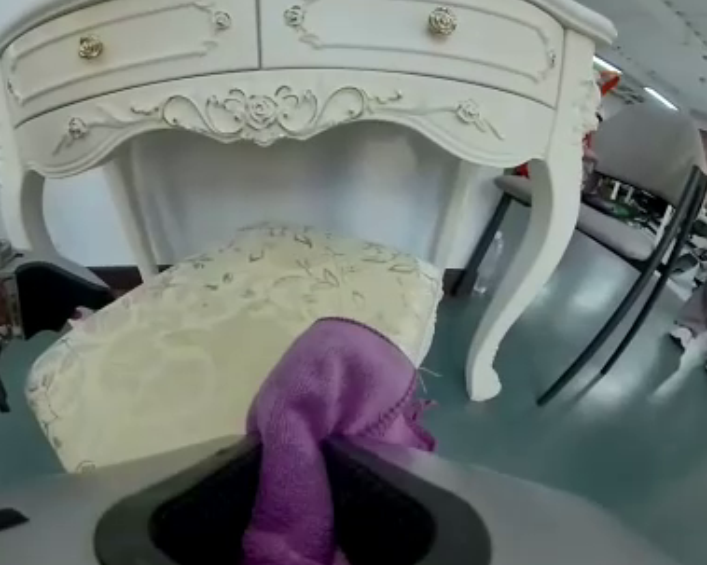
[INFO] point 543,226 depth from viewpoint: 434 mm
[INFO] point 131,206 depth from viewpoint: 619 mm
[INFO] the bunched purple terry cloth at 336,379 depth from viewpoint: 110 mm
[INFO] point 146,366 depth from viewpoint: 139 mm
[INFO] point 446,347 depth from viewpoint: 789 mm
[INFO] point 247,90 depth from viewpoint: 282 mm
